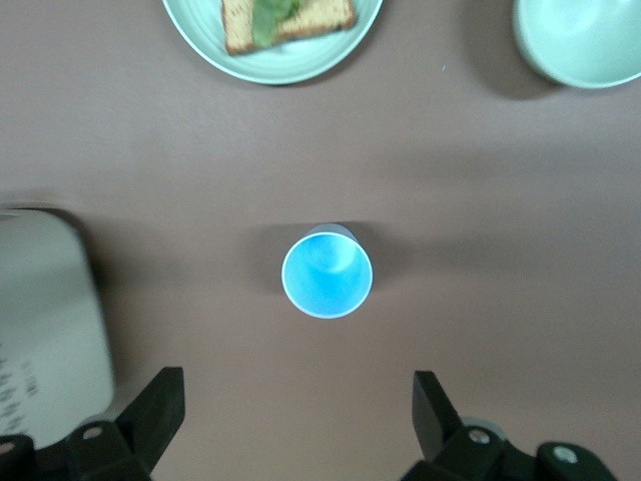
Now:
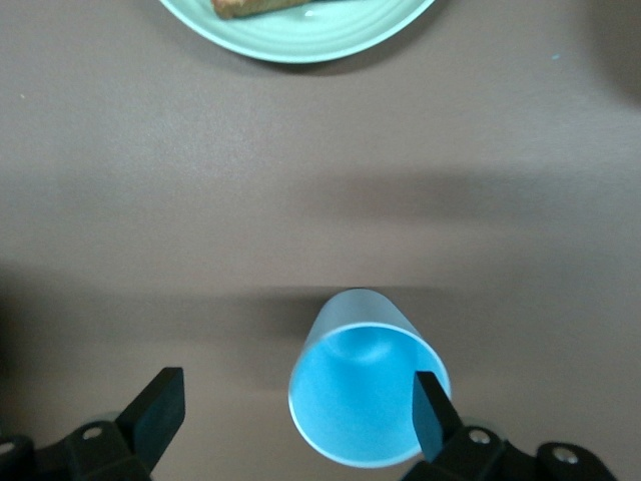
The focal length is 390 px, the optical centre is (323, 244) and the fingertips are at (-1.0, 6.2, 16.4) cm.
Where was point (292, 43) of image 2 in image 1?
[277, 69]
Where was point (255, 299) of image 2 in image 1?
[262, 233]
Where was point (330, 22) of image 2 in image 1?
[299, 54]
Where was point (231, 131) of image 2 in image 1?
[241, 126]
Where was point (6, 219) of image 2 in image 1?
[101, 189]
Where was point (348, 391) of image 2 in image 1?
[322, 284]
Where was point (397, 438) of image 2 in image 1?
[350, 302]
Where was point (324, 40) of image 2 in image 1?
[296, 66]
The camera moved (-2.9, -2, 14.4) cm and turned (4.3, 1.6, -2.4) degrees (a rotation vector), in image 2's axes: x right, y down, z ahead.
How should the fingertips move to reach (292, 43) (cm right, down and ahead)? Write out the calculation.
Same point in image 1: (277, 69)
Lens distortion: small
With the camera's turn undone = (277, 69) rotated by (-4.3, -1.6, 2.4) degrees = (274, 101)
Shift in y = 101 - 43 = 58 px
Pixels from centre = 101 - 244 = -143 px
Depth = (focal length · move down - pixels from centre · move ahead) / shift = (390 · (-2) - (-143) · 14.4) / 58 = (-780 - (-2059.2)) / 58 = 1279.2 / 58 = 22.1 cm
Right of the camera = (x - centre x) · depth / focal length = (292 - 323) · 22.1 / 390 = -1.8 cm
Down from the camera = (y - centre y) · depth / focal length = (43 - 244) · 22.1 / 390 = -11.4 cm
Offset = (right, down, depth) - fingertips = (-1.8, -11.4, 22.1) - (-1.0, 6.2, 16.4) = (-0.8, -17.6, 5.7) cm
Between the fingers? no
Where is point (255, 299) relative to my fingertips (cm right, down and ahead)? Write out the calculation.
Same point in image 1: (262, 233)
Lens distortion: small
With the camera's turn undone = (262, 233) rotated by (-4.3, -1.6, 2.4) degrees = (251, 260)
Shift in y = 260 - 299 = -39 px
Pixels from centre = 260 - 244 = 16 px
Depth = (focal length · move down - pixels from centre · move ahead) / shift = (390 · (-2) - 16 · 14.4) / (-39) = (-780 - 230.4) / (-39) = -1010.4 / (-39) = 25.9 cm
Right of the camera = (x - centre x) · depth / focal length = (255 - 323) · 25.9 / 390 = -4.5 cm
Down from the camera = (y - centre y) · depth / focal length = (299 - 244) · 25.9 / 390 = 3.7 cm
Offset = (right, down, depth) - fingertips = (-4.5, 3.7, 25.9) - (-1.0, 6.2, 16.4) = (-3.5, -2.5, 9.5) cm
Between the fingers? no
